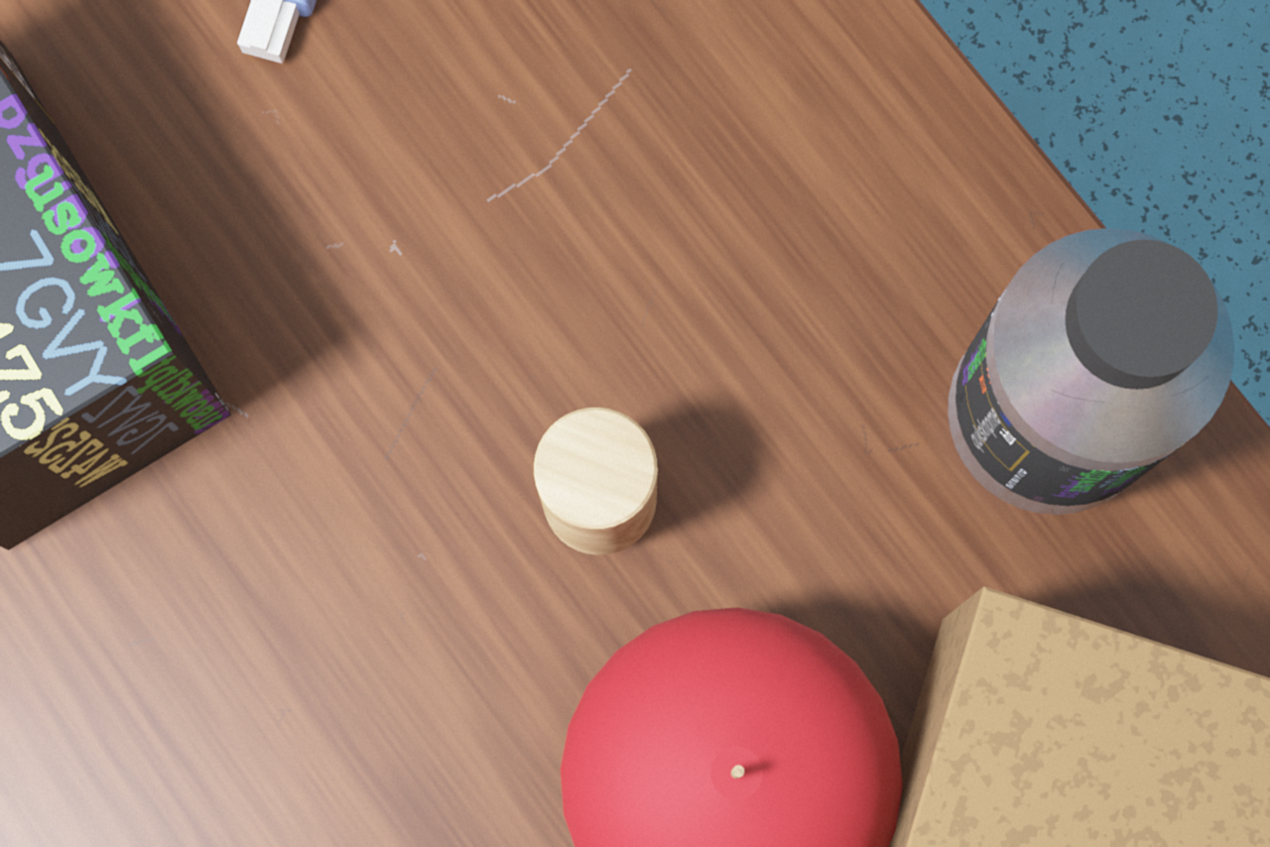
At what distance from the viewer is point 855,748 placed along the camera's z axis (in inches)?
19.64

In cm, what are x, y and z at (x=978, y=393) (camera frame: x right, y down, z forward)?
(8.2, -0.7, 53.0)

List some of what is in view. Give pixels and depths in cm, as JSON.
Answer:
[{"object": "bottle", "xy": [1090, 371], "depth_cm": 48.0}]

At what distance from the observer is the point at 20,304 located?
0.51m

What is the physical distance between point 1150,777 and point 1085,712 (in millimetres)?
20

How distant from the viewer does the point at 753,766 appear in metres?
0.49

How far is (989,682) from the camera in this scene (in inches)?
19.46

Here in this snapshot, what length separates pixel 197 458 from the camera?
579mm

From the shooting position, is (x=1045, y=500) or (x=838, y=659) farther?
(x=1045, y=500)

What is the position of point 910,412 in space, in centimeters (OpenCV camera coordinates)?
(7.2, -0.3, 58.0)

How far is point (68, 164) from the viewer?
554 millimetres

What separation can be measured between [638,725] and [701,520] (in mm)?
90

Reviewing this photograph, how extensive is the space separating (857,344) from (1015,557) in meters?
0.07

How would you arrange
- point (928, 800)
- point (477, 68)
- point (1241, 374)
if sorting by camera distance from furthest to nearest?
point (1241, 374) → point (477, 68) → point (928, 800)

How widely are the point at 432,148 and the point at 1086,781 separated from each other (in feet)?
0.79

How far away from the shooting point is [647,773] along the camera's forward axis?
1.618ft

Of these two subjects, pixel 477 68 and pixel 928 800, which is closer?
pixel 928 800

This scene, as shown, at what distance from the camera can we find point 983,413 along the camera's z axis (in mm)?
531
